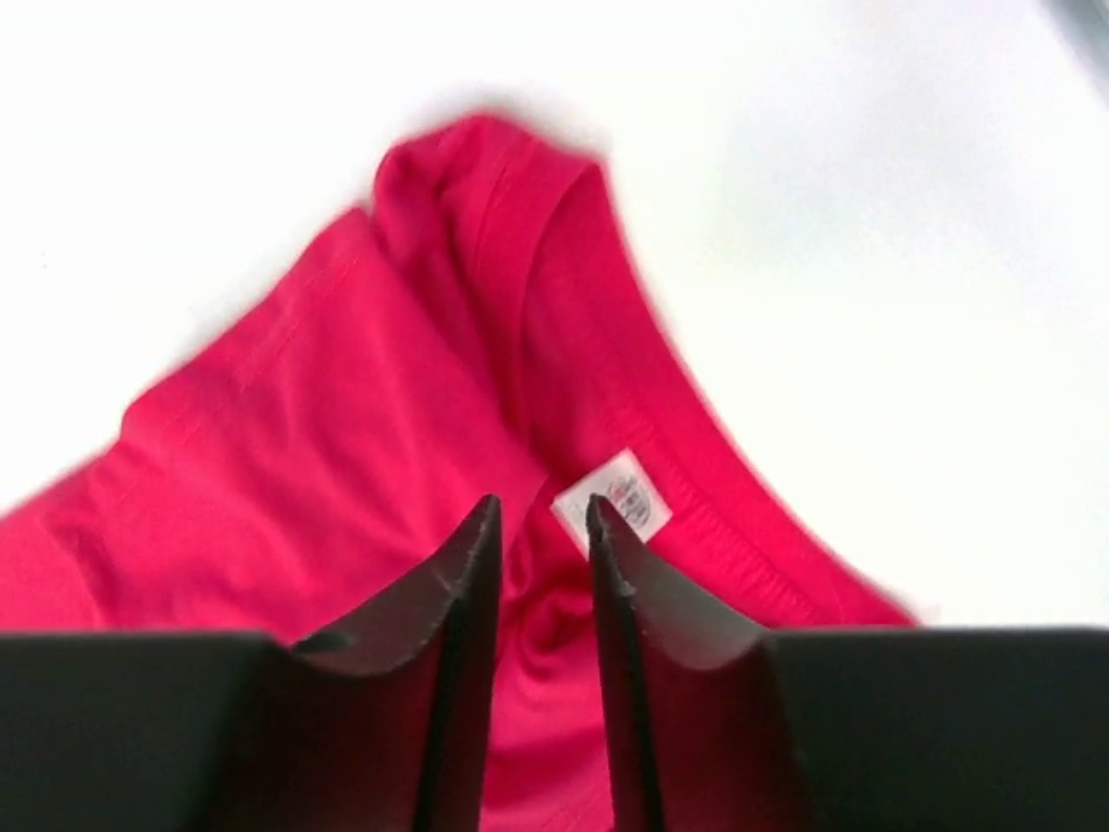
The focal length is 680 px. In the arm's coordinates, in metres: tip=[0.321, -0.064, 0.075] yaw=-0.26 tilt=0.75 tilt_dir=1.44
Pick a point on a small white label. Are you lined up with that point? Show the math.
Small white label: at (621, 481)
Where the gripper would land if lowered straight down: (568, 460)
Error right in the image ≈ 0.016 m
Error up in the image ≈ -0.006 m
Image right, in the arm's axes = (cos(yaw), sin(yaw)) = (cos(-0.26), sin(-0.26)) = (0.966, -0.257)
Image up, in the arm's axes = (-sin(yaw), cos(yaw)) = (0.257, 0.966)
Move = error right · image right + error up · image up = 0.016 · (0.966, -0.257) + (-0.006) · (0.257, 0.966) = (0.014, -0.010) m
Target = tip + move = (0.321, -0.064) + (0.014, -0.010) = (0.335, -0.074) m
Distance to move = √(0.014² + (-0.010)²) = 0.017 m
Lined up (within 0.02 m)? 0.017 < 0.02, so yes
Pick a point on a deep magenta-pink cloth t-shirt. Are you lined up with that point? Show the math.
Deep magenta-pink cloth t-shirt: at (460, 345)
Where the gripper would land if lowered straight down: (568, 460)
Error right in the image ≈ -0.032 m
Error up in the image ≈ 0.036 m
Image right, in the arm's axes = (cos(yaw), sin(yaw)) = (cos(-0.26), sin(-0.26)) = (0.966, -0.257)
Image up, in the arm's axes = (-sin(yaw), cos(yaw)) = (0.257, 0.966)
Move = error right · image right + error up · image up = -0.032 · (0.966, -0.257) + 0.036 · (0.257, 0.966) = (-0.022, 0.043) m
Target = tip + move = (0.321, -0.064) + (-0.022, 0.043) = (0.299, -0.021) m
Distance to move = √((-0.022)² + 0.043²) = 0.048 m
Lined up (within 0.02 m)? 0.048 ≥ 0.02, so no
